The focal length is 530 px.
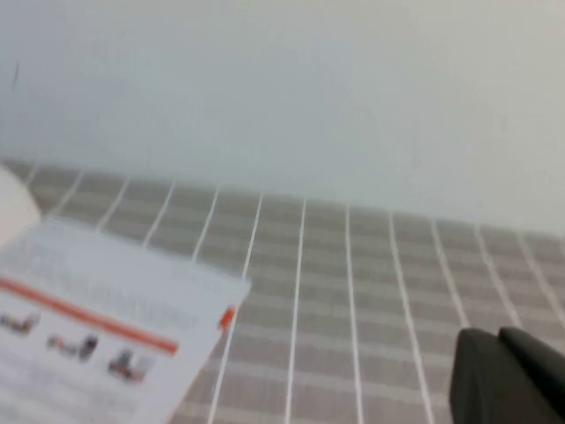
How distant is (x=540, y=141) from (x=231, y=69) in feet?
1.059

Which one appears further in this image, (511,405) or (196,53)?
(196,53)

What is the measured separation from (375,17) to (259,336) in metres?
0.309

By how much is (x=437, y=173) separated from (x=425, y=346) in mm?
223

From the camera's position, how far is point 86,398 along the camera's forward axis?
32.9cm

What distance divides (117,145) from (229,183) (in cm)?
12.7

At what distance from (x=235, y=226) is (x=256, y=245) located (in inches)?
1.47

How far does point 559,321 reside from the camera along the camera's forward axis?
1.562 feet

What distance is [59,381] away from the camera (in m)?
0.339

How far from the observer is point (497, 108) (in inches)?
21.14

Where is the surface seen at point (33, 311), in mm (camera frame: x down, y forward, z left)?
(64, 391, 179)

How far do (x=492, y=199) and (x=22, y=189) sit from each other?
48.6 cm

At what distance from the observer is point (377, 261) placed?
0.523 metres

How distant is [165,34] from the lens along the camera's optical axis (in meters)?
0.521

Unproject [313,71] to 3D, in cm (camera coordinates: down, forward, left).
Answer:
(-14.9, 53.0, -3.2)

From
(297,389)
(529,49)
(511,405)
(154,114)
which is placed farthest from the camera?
(154,114)

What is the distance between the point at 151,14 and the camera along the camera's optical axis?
1.679 ft

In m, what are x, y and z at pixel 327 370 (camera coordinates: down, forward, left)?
(0.106, 0.387, -0.034)

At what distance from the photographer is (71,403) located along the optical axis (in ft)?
1.068

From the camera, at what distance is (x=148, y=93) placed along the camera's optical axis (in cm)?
55.3

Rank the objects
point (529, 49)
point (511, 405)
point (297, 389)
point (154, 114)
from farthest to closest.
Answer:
point (154, 114) → point (529, 49) → point (297, 389) → point (511, 405)

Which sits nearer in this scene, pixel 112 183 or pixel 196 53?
pixel 196 53
